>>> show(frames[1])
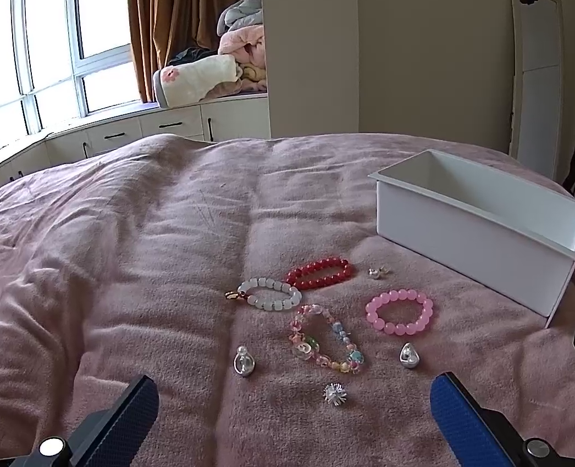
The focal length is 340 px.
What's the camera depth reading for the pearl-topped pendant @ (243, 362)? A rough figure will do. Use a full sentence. Relative to the camera, the pearl-topped pendant @ (243, 362) sits at a depth of 11 inches.
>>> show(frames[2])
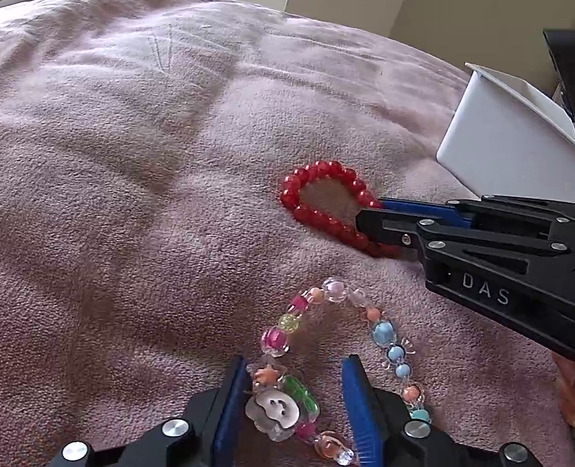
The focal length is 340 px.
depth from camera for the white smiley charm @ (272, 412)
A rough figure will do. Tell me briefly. The white smiley charm @ (272, 412) sits 4 inches from the camera.
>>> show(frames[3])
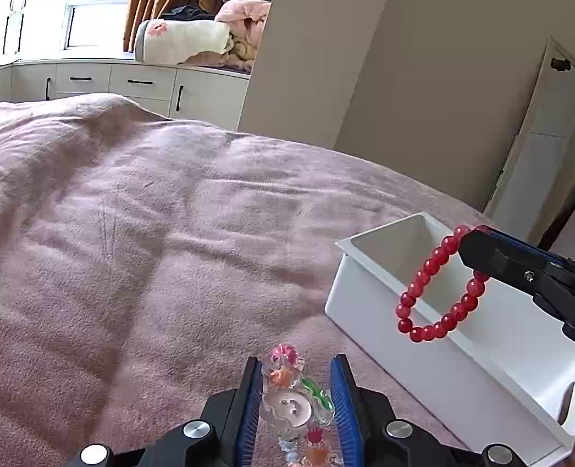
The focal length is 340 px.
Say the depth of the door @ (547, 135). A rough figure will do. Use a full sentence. Along the camera's viewing axis, the door @ (547, 135) is 52 inches out.
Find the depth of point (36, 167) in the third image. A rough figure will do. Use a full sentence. The range from the camera to point (36, 167) in the third image is 14 inches.
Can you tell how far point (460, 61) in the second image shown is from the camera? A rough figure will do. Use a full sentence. The camera is separated from point (460, 61) in the second image shown by 43 inches.
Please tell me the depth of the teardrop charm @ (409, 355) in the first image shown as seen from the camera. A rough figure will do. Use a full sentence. Relative to the camera, the teardrop charm @ (409, 355) in the first image shown sits at a depth of 11 inches.
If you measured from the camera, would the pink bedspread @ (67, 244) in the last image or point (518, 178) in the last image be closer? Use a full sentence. Comparing how far the pink bedspread @ (67, 244) in the last image and point (518, 178) in the last image are from the camera, the nearer is the pink bedspread @ (67, 244) in the last image.
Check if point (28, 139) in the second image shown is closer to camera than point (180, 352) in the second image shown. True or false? False
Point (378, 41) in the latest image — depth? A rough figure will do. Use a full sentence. In camera coordinates, point (378, 41) in the latest image has a depth of 43 inches.
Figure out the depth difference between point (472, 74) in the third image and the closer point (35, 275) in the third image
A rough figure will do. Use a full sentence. Measured from the camera, point (472, 74) in the third image sits behind point (35, 275) in the third image by 36 inches.
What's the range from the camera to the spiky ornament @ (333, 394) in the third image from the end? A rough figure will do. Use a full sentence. The spiky ornament @ (333, 394) in the third image from the end has a depth from the camera of 10 inches.
